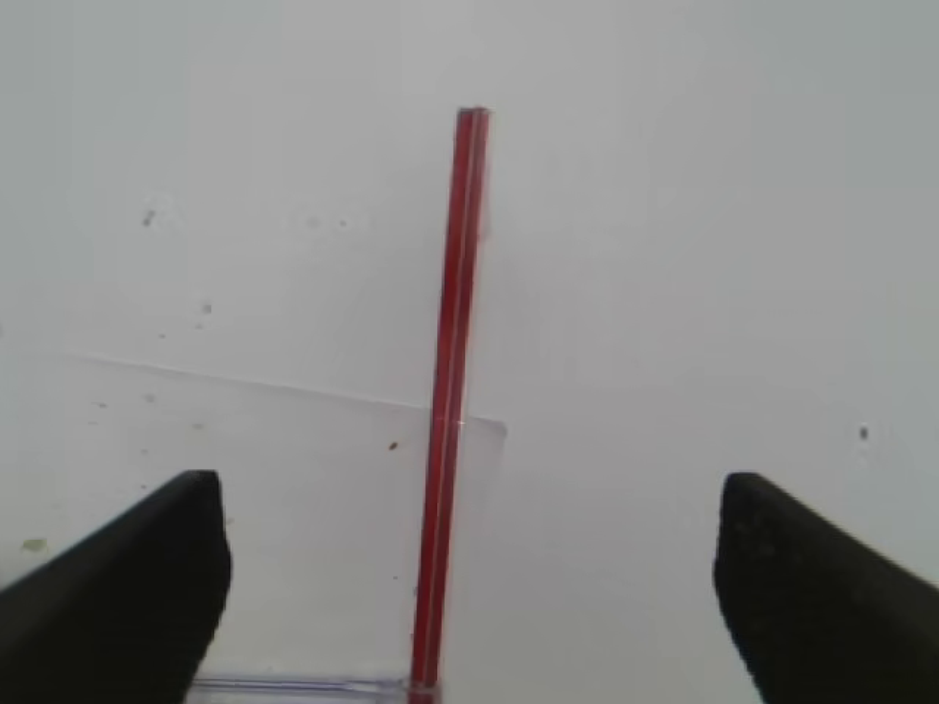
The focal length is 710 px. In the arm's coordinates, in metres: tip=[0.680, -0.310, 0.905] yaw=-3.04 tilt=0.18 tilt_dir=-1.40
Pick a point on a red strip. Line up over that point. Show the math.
Red strip: at (452, 398)
Going straight down, the gripper lands at: (474, 347)
Error right in the picture ≈ -0.008 m
Error up in the picture ≈ -0.018 m
Picture right, in the arm's axes = (cos(yaw), sin(yaw)) = (cos(-3.04), sin(-3.04)) = (-0.995, -0.101)
Picture up, in the arm's axes = (-sin(yaw), cos(yaw)) = (0.101, -0.995)
Move = error right · picture right + error up · picture up = -0.008 · (-0.995, -0.101) + (-0.018) · (0.101, -0.995) = (0.006, 0.019) m
New position = tip + move = (0.680, -0.310) + (0.006, 0.019) = (0.686, -0.291) m
Distance to move = √(0.006² + 0.019²) = 0.01992 m
Lined up before moving (within 0.02 m)? 0.01992 < 0.02, so yes
